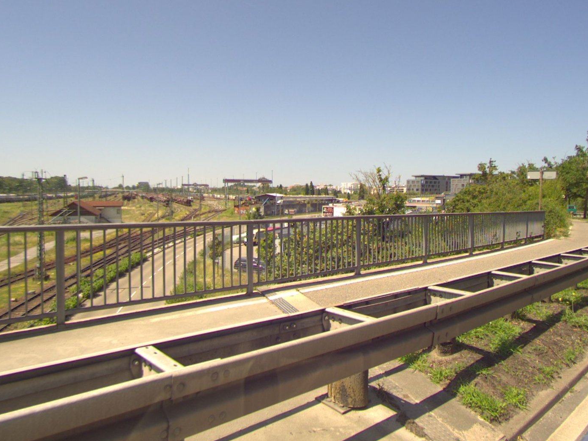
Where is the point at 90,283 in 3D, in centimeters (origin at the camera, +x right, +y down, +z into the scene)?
(-1875, 561, 3821)

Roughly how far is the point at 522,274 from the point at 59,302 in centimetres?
3758

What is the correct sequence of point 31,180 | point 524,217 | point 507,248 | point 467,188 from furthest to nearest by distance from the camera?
point 467,188 > point 31,180 > point 524,217 > point 507,248

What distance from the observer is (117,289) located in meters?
39.8

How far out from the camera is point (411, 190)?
19076 millimetres

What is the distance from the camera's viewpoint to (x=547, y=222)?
16.5 metres

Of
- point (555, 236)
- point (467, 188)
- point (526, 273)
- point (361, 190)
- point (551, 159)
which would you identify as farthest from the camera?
point (551, 159)

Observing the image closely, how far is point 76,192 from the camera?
121 feet

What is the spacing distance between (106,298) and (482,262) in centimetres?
3459

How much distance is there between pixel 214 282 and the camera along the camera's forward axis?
39.5 metres

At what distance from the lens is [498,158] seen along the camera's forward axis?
164ft

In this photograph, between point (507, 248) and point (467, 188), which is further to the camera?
point (467, 188)

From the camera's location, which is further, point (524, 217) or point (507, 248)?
point (524, 217)

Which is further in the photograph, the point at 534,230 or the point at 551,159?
the point at 551,159

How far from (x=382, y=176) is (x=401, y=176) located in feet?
3.56

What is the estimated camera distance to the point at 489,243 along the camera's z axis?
1151 centimetres

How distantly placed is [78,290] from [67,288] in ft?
14.9

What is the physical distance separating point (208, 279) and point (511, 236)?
33.4m

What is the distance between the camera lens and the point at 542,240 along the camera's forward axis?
14751 millimetres

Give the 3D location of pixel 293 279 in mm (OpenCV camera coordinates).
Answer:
(-19, 1245, 9408)

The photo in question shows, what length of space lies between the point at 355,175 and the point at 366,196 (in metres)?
1.02

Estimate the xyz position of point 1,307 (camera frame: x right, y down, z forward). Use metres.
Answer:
(-23.87, 6.83, 33.50)

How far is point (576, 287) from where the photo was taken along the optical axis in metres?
6.38
